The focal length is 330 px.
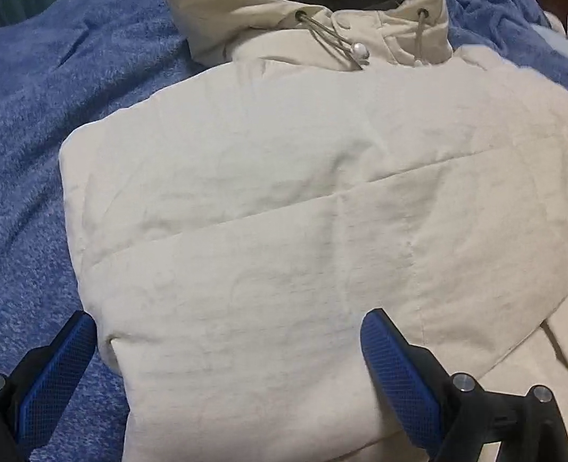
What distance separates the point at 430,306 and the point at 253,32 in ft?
0.918

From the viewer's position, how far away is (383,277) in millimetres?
133

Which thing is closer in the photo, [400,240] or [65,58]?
[400,240]

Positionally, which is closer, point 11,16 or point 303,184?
point 303,184

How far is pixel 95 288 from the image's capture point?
120 mm

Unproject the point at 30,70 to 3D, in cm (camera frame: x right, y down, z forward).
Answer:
(-37.5, -24.8, 34.3)

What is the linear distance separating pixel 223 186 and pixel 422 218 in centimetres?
9.4

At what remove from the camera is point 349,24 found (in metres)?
0.268

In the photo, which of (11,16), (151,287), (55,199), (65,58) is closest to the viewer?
(151,287)

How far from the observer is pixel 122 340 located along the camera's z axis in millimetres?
110

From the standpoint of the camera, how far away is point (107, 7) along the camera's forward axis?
1.370 feet

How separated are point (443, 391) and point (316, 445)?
54 mm

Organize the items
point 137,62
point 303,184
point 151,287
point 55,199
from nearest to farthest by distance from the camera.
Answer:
point 151,287 → point 303,184 → point 55,199 → point 137,62

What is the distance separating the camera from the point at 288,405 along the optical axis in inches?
4.12

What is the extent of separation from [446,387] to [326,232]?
8.0cm

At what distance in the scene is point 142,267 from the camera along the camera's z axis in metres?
0.122

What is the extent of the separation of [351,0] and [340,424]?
384 millimetres

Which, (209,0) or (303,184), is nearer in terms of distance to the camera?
(303,184)

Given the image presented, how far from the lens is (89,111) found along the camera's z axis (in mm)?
249

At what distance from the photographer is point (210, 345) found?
11.1cm

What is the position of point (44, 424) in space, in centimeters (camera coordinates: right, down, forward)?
(-6.0, 5.3, 5.8)

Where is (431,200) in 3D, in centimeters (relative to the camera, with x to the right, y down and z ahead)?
(7.3, -1.4, 15.0)

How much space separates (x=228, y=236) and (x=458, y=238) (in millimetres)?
106
